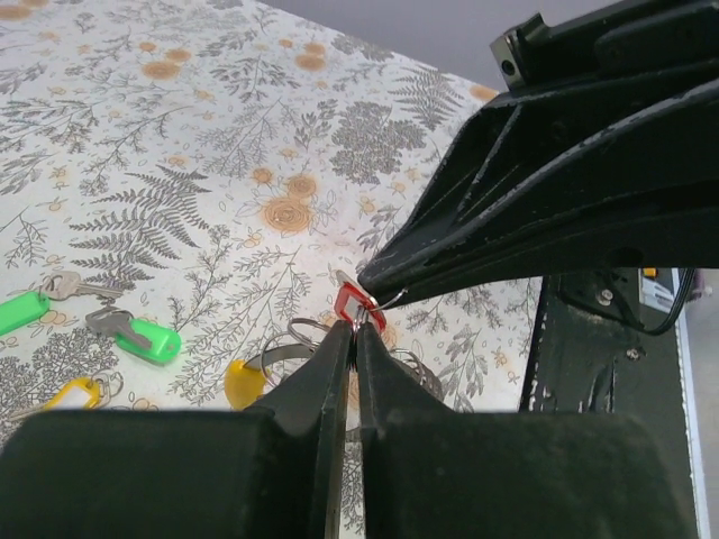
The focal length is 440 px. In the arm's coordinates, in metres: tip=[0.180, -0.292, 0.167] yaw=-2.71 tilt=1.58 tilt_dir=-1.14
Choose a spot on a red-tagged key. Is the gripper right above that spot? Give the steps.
Red-tagged key: at (353, 298)
Going straight down, the gripper lands at: (308, 466)
Offset right in the image ≈ 0.000 m
Offset up in the image ≈ 0.010 m
Image right, in the arm's axes = (cos(yaw), sin(yaw)) = (cos(-2.71), sin(-2.71)) = (-0.908, -0.418)
Image up, in the arm's axes = (-sin(yaw), cos(yaw)) = (0.418, -0.908)
Move = offset right · image right + offset up · image up = 0.000 · (-0.908, -0.418) + 0.010 · (0.418, -0.908) = (0.004, -0.009) m
Target = tip + move = (0.180, -0.292) + (0.004, -0.009) = (0.184, -0.301) m
Distance to move = √(0.004² + (-0.009)²) = 0.010 m
Lined up (within 0.02 m)? 0.010 < 0.02, so yes
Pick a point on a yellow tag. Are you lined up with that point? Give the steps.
Yellow tag: at (81, 393)
Going straight down, the gripper lands at: (308, 466)
Offset right in the image ≈ -0.140 m
Offset up in the image ≈ 0.033 m
Image right, in the arm's axes = (cos(yaw), sin(yaw)) = (cos(-2.71), sin(-2.71)) = (-0.908, -0.418)
Image up, in the arm's axes = (-sin(yaw), cos(yaw)) = (0.418, -0.908)
Move = offset right · image right + offset up · image up = -0.140 · (-0.908, -0.418) + 0.033 · (0.418, -0.908) = (0.141, 0.029) m
Target = tip + move = (0.180, -0.292) + (0.141, 0.029) = (0.321, -0.263) m
Distance to move = √(0.141² + 0.029²) = 0.144 m
Lined up (within 0.02 m)? 0.144 ≥ 0.02, so no
